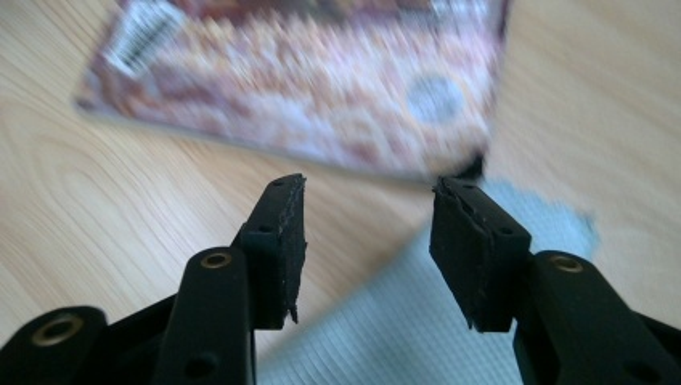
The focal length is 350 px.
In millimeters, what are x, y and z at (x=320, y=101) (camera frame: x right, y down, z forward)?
(-9, -40, 156)

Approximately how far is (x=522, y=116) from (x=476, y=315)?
0.117m

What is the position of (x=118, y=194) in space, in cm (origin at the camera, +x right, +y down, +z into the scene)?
(-10.3, 0.1, 16.0)

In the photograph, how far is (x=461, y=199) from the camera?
0.087m

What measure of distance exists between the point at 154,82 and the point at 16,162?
0.250 ft

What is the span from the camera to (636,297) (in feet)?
0.470

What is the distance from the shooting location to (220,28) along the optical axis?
166 millimetres

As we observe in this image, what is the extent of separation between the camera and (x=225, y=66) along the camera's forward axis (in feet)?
0.531

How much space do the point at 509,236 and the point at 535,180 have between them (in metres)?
0.100

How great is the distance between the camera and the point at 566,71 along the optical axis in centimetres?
16.2

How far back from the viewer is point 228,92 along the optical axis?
159 millimetres

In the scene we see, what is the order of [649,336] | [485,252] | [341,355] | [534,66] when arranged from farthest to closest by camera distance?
[534,66] > [341,355] > [485,252] > [649,336]

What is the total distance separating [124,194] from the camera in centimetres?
16.0

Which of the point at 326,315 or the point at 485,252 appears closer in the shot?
the point at 485,252

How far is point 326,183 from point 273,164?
2.6 cm

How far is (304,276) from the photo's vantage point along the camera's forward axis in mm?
150

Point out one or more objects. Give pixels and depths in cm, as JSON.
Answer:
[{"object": "magazine", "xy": [305, 79], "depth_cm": 15.8}, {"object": "cloth", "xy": [386, 320], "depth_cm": 14.5}]

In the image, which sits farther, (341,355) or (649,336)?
(341,355)
